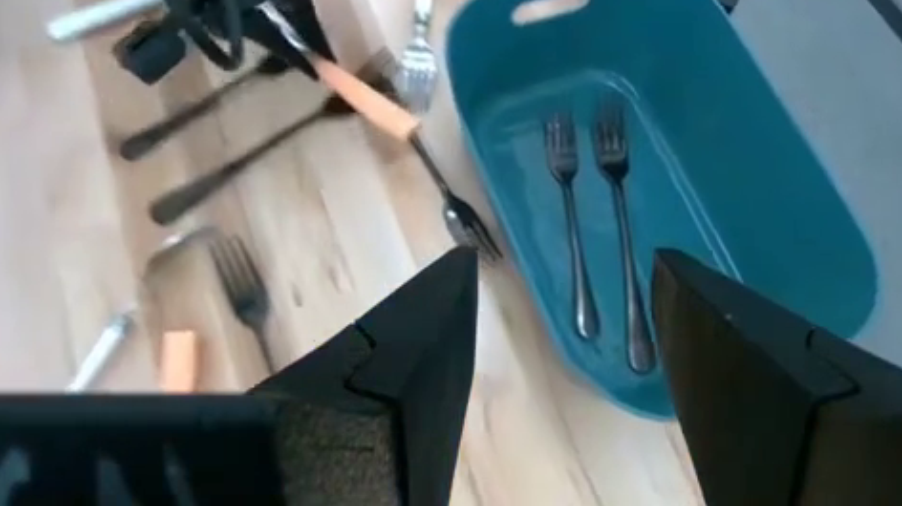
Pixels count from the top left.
[request] Along the image's horizontal axis, which side of the jaws does the silver fork at pixel [419, 67] fall on?
[reply] Left.
[request] Quick one: in the image, is the silver fork at pixel [419, 67] right of the dark fork at pixel [237, 270] or left of it?
[reply] Right.
[request] The silver fork at pixel [419, 67] stays where it is. Does the dark fork at pixel [237, 270] need to move up or down in the image to get there?
[reply] Up.
